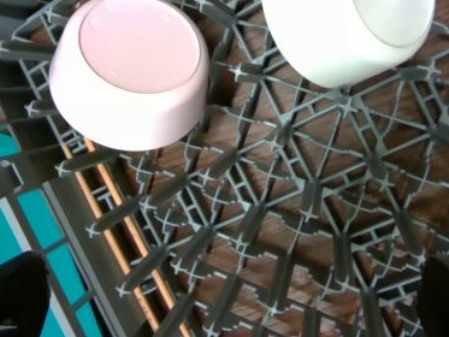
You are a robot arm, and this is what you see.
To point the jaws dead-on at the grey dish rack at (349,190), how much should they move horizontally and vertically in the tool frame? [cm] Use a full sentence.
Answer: Aligning the claw with the grey dish rack at (349,190) in the end effector's frame takes 9.7 cm to the right and 11.2 cm down.
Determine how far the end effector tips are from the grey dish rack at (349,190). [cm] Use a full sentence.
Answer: The Euclidean distance from the gripper fingertips to the grey dish rack is 25.6 cm.
